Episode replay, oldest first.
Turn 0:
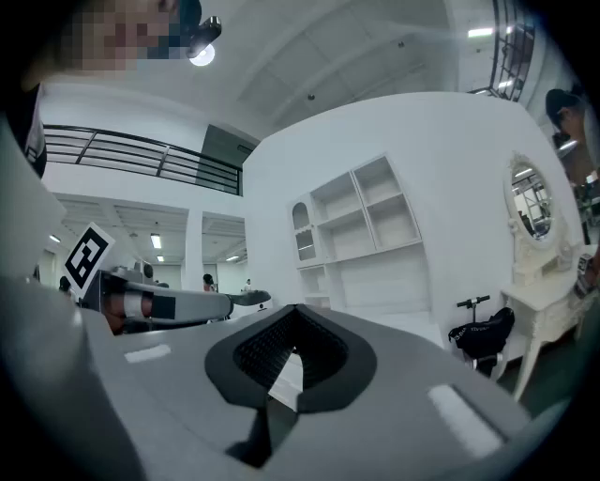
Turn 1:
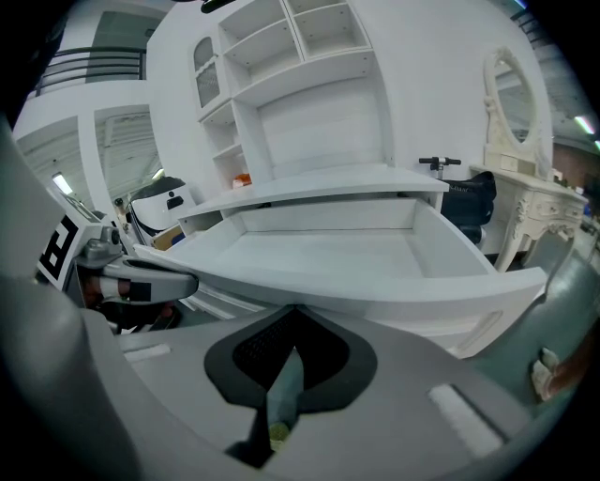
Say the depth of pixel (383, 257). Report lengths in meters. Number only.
0.24
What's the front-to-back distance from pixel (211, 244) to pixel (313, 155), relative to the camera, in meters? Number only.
0.40
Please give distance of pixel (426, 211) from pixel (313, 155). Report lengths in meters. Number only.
0.70
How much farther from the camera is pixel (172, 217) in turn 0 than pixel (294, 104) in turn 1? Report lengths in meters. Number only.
1.51
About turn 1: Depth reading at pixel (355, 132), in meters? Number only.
0.63
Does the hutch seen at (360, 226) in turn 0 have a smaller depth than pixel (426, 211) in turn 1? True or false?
False
